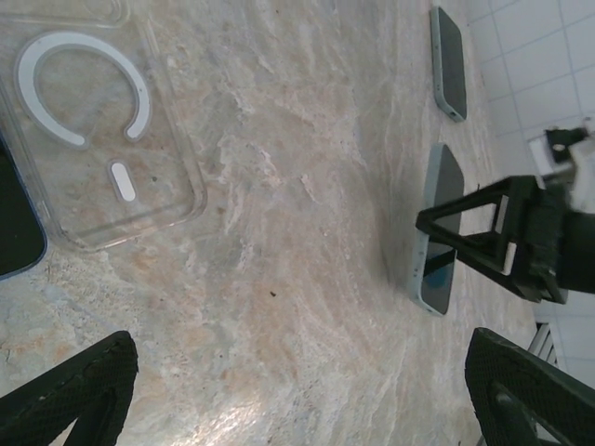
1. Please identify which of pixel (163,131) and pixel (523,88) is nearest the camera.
pixel (163,131)
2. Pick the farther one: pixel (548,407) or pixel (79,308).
pixel (79,308)
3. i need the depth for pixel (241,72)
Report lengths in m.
about 0.242 m
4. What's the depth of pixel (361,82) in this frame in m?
about 0.343 m
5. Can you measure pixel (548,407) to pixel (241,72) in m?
about 0.237 m
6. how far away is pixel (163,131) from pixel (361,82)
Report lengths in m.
about 0.215 m
